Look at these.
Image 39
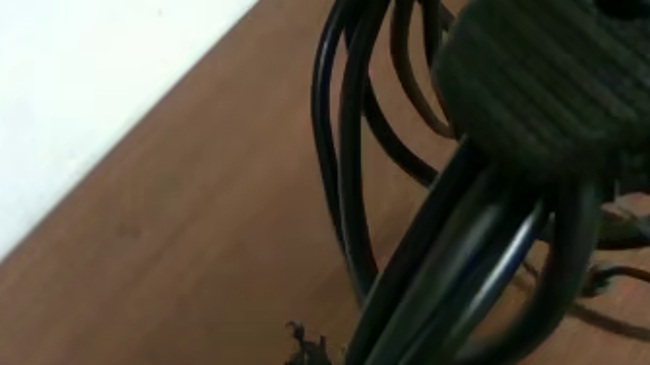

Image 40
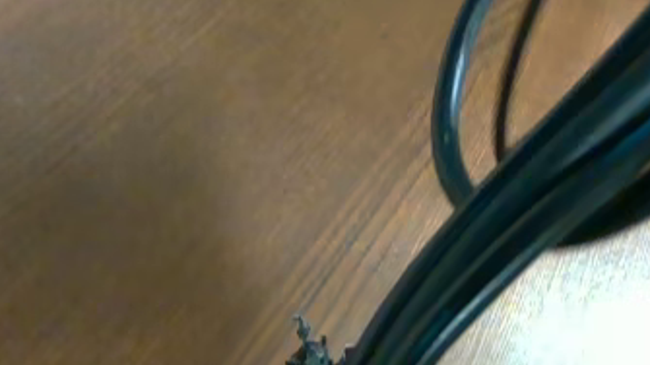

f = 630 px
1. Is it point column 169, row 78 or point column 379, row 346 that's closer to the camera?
Closer: point column 379, row 346
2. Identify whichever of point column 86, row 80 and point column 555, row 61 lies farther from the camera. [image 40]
It's point column 555, row 61.
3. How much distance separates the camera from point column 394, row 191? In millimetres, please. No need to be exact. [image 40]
I'd estimate 389 millimeters.
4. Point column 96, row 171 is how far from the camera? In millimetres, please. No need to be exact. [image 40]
Around 352 millimeters.
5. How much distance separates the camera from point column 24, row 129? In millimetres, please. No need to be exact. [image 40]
Somewhere near 357 millimeters.
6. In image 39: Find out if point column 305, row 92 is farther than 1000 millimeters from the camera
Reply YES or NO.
NO
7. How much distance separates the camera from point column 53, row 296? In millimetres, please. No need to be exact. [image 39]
It's 413 millimeters away.
